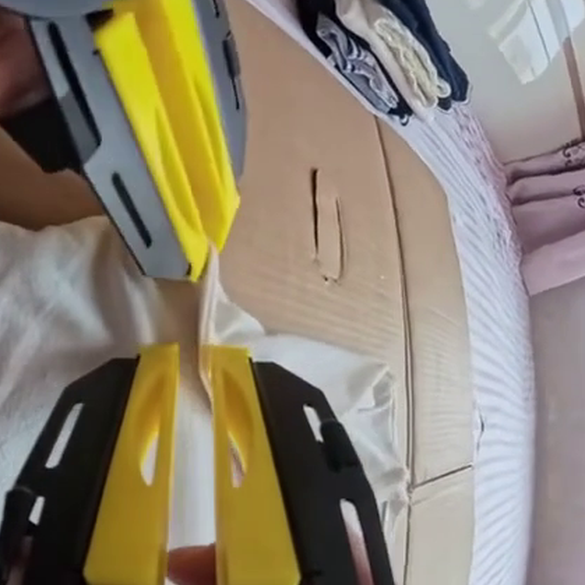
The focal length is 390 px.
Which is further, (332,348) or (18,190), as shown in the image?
(332,348)

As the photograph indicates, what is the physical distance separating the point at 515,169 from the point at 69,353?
8.047 ft

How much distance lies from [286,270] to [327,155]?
21.3 cm

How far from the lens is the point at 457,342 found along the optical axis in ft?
2.55

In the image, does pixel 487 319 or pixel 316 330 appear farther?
pixel 487 319

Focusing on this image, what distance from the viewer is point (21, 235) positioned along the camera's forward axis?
180 millimetres

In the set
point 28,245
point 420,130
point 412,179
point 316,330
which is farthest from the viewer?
point 420,130

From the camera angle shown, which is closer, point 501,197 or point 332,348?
point 332,348

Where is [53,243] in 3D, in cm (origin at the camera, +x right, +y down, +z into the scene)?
(-13.2, -3.2, 19.5)

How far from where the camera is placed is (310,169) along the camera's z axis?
0.47 meters

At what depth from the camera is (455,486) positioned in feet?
2.17

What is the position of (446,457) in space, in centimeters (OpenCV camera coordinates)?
(28.1, 27.0, 64.0)

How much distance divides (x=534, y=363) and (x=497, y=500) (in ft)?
3.76

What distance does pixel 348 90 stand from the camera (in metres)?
0.66

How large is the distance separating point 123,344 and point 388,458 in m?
0.35

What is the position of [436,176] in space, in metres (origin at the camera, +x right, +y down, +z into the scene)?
(0.373, -0.296, 0.990)

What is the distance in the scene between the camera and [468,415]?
771mm

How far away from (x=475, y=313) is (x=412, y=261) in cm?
48.3

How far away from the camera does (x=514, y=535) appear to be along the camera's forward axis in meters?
1.28

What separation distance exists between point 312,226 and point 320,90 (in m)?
0.26

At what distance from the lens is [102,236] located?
223mm

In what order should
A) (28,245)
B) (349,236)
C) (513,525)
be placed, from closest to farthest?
(28,245)
(349,236)
(513,525)

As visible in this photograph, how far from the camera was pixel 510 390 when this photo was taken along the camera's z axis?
1.32m
